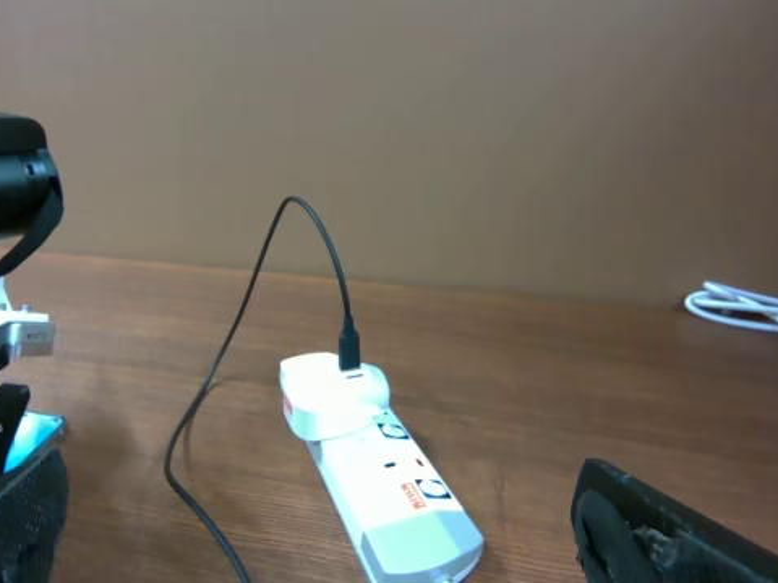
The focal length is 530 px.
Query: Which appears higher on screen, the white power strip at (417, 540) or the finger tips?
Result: The finger tips
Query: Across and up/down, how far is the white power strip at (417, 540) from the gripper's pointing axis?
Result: Right by 0.050 m; down by 0.165 m
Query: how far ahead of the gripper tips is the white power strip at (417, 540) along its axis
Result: Approximately 0.126 m
